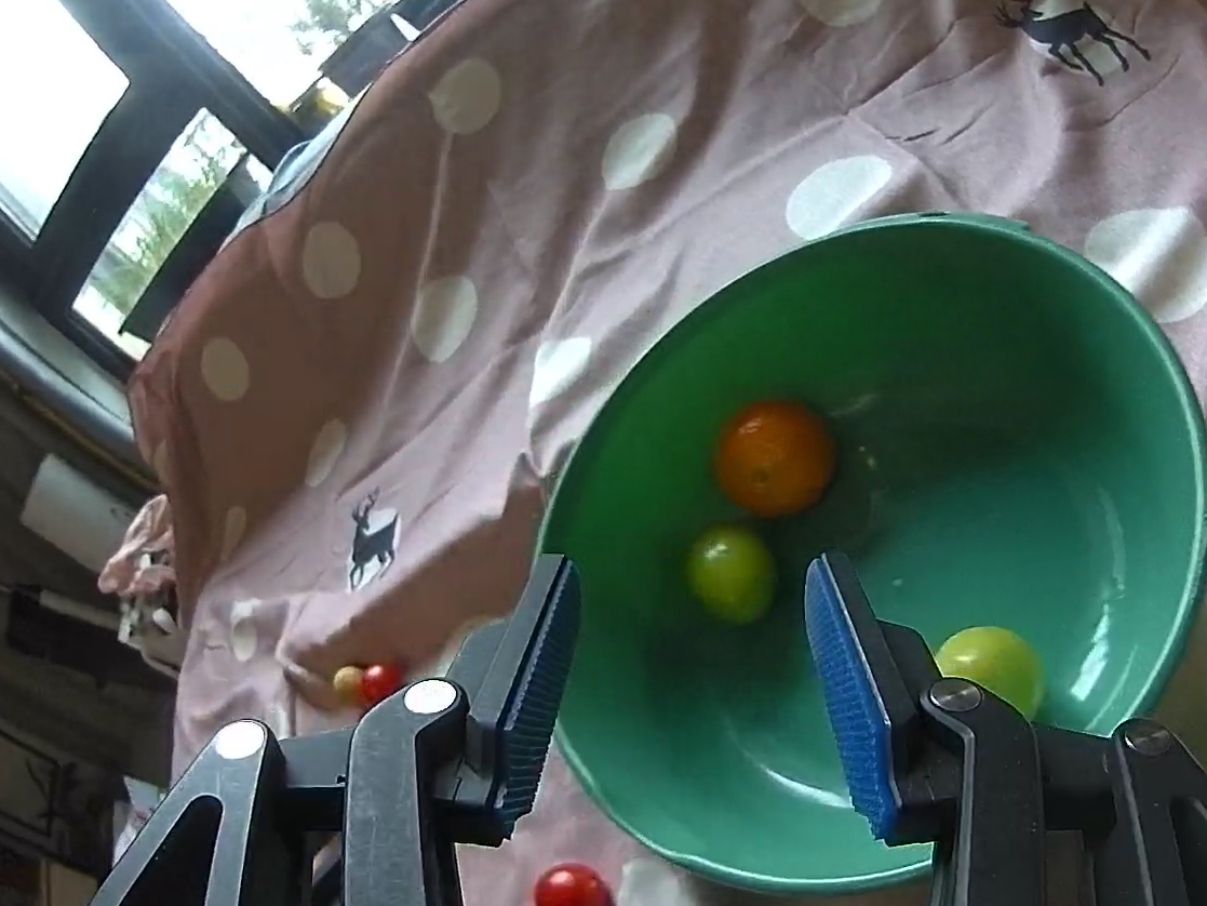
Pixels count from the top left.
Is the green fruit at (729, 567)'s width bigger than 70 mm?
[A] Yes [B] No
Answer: [B]
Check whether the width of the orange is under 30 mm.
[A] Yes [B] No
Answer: [B]
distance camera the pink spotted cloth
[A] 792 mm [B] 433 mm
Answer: [B]
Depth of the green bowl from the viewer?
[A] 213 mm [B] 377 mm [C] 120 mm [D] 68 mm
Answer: [A]
